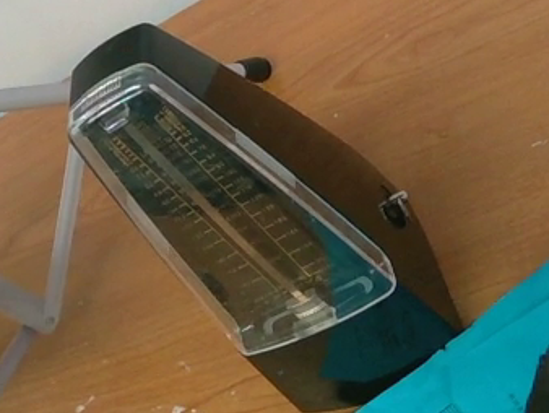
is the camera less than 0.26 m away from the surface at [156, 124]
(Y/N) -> Y.
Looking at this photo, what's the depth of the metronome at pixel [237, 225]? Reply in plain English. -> The camera's distance to the metronome at pixel [237, 225] comes out to 0.243 m.
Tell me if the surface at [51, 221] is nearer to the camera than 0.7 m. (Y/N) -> Y.
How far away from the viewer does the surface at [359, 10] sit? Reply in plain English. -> The surface at [359, 10] appears at a camera distance of 0.462 m.
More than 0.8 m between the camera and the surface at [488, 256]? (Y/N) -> N.
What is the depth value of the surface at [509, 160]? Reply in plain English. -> The estimated depth of the surface at [509, 160] from the camera is 0.341 m.
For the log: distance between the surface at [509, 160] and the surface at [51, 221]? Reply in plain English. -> The surface at [51, 221] lies at a distance from the surface at [509, 160] of about 0.375 m.
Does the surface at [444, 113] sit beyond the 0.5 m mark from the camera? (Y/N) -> N.
